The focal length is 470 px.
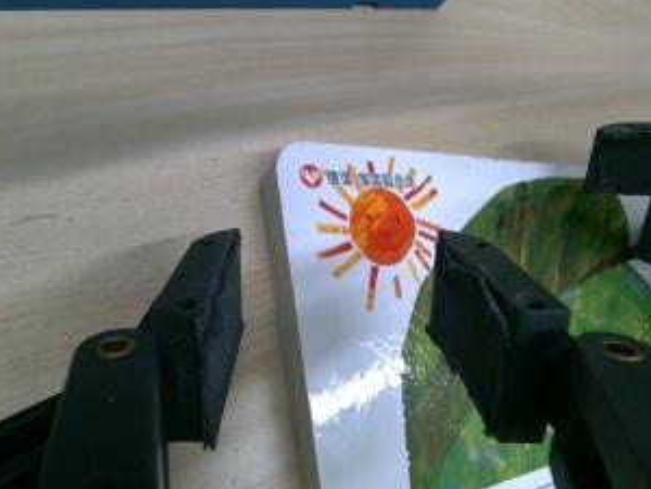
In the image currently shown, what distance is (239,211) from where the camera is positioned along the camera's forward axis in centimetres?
12.5

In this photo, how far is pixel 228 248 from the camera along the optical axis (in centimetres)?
9.1

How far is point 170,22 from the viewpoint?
129 millimetres

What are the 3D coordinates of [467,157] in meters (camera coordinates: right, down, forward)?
(0.047, -0.029, 0.159)

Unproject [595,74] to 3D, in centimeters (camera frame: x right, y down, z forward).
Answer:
(14.2, -9.0, 25.6)

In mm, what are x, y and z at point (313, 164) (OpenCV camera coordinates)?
(-3, -22, 130)

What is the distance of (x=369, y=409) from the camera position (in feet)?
0.390

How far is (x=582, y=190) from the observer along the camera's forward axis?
0.609 ft

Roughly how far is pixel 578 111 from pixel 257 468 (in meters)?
0.222

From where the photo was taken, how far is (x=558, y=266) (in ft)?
0.554

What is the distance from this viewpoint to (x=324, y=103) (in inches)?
5.95

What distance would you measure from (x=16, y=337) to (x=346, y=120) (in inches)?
4.36

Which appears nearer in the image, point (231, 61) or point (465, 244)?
point (465, 244)

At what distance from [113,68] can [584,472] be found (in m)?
0.128

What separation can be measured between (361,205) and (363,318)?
0.032 metres

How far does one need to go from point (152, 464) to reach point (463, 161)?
136mm

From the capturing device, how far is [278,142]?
0.138m

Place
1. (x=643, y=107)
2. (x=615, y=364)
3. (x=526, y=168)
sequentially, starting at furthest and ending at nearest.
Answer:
1. (x=643, y=107)
2. (x=526, y=168)
3. (x=615, y=364)

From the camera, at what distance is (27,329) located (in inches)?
3.65

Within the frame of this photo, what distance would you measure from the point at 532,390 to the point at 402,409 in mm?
54

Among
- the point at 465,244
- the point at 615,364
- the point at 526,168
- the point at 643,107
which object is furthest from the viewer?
the point at 643,107

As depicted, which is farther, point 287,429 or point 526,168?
point 526,168

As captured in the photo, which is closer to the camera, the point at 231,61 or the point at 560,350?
the point at 560,350
